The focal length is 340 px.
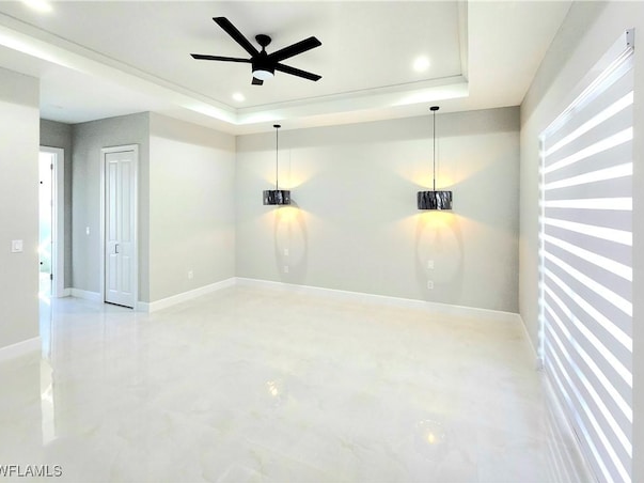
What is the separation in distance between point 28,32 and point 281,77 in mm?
2442

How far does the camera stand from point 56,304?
543 cm

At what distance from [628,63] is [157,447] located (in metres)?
3.22

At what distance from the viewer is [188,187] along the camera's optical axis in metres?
5.68

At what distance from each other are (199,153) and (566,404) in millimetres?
5788

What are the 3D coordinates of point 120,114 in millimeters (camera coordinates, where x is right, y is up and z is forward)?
(-3023, 1896, 5135)

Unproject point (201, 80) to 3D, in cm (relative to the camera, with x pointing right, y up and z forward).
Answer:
(-154, 205, 438)

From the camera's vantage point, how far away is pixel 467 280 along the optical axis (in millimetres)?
4884

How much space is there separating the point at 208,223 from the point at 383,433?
4815mm

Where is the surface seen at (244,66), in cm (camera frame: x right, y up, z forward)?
(-90, 201, 393)

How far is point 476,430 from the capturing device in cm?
233

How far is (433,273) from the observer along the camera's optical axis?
5.09 meters

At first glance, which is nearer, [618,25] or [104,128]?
[618,25]

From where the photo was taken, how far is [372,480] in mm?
1913

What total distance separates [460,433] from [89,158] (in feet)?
20.9

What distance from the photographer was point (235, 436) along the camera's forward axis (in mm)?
2276

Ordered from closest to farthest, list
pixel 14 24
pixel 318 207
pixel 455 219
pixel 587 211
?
pixel 587 211 < pixel 14 24 < pixel 455 219 < pixel 318 207

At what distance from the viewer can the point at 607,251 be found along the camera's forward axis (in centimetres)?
173

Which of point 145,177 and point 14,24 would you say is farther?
point 145,177

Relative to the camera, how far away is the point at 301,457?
6.83 ft

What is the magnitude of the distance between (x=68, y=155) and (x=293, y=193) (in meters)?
3.80

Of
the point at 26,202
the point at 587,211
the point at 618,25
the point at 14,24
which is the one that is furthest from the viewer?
the point at 26,202

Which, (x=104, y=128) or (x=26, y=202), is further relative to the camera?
(x=104, y=128)
